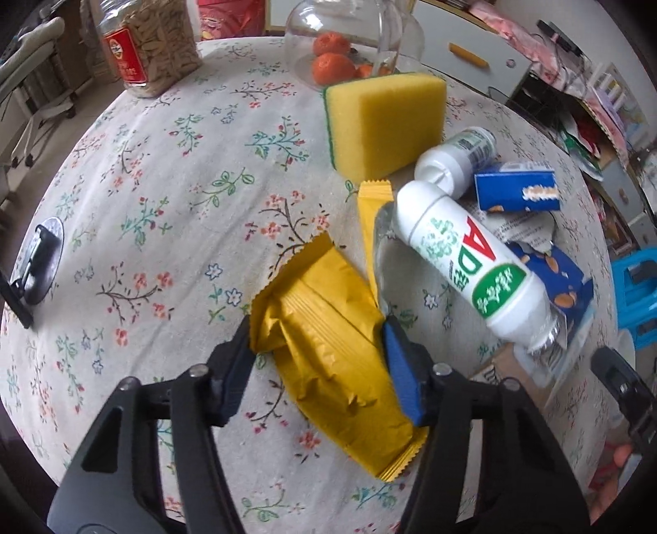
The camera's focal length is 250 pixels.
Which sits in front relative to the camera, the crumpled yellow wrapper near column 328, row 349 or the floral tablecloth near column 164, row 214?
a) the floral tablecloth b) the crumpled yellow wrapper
b

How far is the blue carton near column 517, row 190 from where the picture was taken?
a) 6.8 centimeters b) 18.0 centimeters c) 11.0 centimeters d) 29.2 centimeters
c

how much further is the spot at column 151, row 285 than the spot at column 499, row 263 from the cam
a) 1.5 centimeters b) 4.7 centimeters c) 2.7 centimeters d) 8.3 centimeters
c

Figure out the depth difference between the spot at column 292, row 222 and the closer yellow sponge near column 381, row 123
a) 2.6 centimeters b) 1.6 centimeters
a

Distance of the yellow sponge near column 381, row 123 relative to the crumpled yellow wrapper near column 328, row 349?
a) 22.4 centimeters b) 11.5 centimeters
b

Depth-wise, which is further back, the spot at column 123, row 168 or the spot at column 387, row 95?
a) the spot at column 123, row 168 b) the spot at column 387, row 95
a

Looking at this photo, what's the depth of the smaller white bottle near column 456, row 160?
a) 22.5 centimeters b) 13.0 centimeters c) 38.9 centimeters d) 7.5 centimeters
b

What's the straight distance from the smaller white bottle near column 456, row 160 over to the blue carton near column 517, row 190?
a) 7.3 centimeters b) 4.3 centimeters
b

